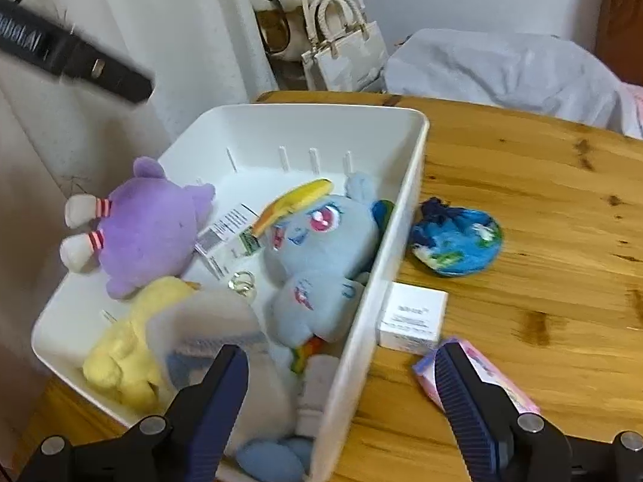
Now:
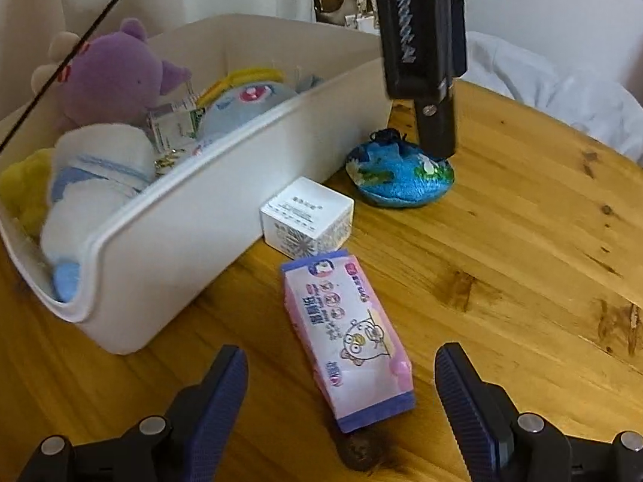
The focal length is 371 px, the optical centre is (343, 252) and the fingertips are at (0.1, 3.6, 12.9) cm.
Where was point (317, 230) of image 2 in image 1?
[433, 332]
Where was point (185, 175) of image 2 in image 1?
[354, 343]
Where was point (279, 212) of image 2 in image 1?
[395, 326]
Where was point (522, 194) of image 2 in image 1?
[548, 217]
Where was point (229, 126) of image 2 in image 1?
[319, 262]
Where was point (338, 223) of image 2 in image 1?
[441, 316]
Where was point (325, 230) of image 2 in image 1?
[437, 328]
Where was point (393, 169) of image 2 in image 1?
[461, 248]
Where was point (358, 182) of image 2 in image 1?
[433, 267]
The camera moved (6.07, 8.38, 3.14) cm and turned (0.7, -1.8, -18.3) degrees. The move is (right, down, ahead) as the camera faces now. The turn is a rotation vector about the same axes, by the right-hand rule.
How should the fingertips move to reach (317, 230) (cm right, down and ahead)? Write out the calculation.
Same point in image 1: (433, 332)
Lens distortion: small
Corrected for the turn = (433, 332) rotated by (-0.7, 1.8, 18.3) degrees = (415, 364)
Disparity in y = 364 - 230 = 134 px
Pixels from centre = 364 - 252 = 112 px
Depth = (focal length × move down - pixels from centre × move ahead) / disparity = (371 × 8.38 - 112 × 3.14) / 134 = (3108.98 - 351.68) / 134 = 2757.3 / 134 = 20.6 cm
Right of the camera = (x - centre x) × depth / focal length = (317 - 343) × 20.6 / 371 = -1.4 cm
Down from the camera = (y - centre y) × depth / focal length = (230 - 252) × 20.6 / 371 = -1.2 cm
From the fingertips = (right, down, depth) - fingertips = (-1.4, -1.2, 20.6) - (0.1, 3.6, 12.9) = (-1.5, -4.8, 7.7) cm
Would closing now pinch that exact spot? no
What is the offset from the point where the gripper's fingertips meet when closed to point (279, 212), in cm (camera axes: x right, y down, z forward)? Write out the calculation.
Same point in image 1: (395, 326)
Lens distortion: small
Corrected for the turn = (395, 326) rotated by (-0.7, 1.8, 18.3) degrees = (380, 345)
Disparity in y = 345 - 212 = 133 px
Pixels from centre = 345 - 252 = 93 px
Depth = (focal length × move down - pixels from centre × move ahead) / disparity = (371 × 8.38 - 93 × 3.14) / 133 = (3108.98 - 292.02) / 133 = 2816.96 / 133 = 21.2 cm
Right of the camera = (x - centre x) × depth / focal length = (279 - 343) × 21.2 / 371 = -3.7 cm
Down from the camera = (y - centre y) × depth / focal length = (212 - 252) × 21.2 / 371 = -2.3 cm
From the fingertips = (right, down, depth) - fingertips = (-3.7, -2.3, 21.2) - (0.1, 3.6, 12.9) = (-3.8, -5.9, 8.3) cm
Would closing now pinch that exact spot? no
